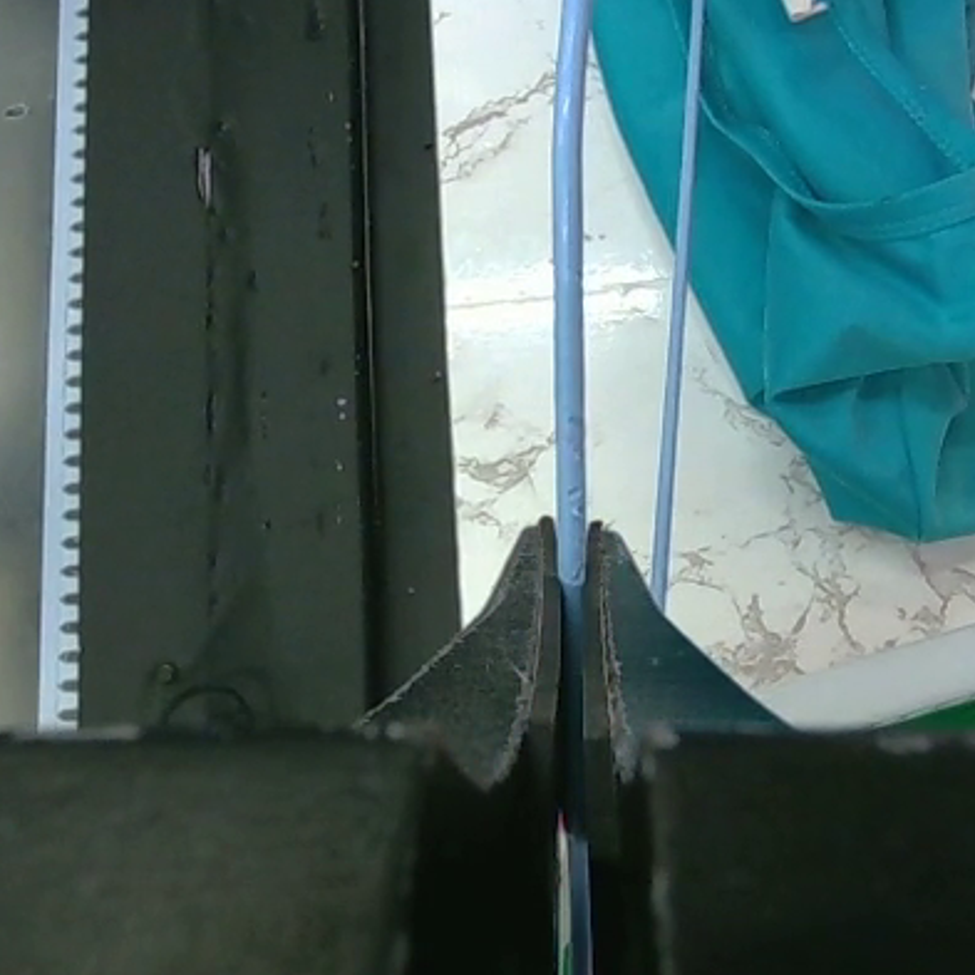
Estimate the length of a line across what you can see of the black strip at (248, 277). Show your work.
True size ≈ 14.4 cm
Endpoints: (88, 277), (437, 277)
Apparent size = 437 - 88 = 349 px
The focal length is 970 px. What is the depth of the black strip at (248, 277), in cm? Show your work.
Depth = focal length * true size / apparent size = 970 * 14.4 / 349 = 40.0 cm
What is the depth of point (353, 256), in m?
0.40
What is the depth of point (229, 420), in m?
0.39
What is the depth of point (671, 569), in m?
0.37
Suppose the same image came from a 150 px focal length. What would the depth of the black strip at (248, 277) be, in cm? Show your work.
Depth = focal length * true size / apparent size = 150 * 14.4 / 349 = 6.2 cm
